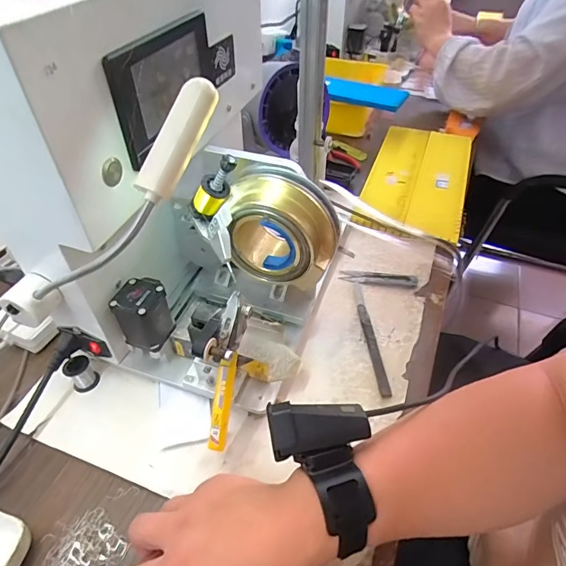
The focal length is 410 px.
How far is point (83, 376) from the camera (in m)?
0.430
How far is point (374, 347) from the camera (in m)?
0.496
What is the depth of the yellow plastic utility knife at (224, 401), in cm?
36.7
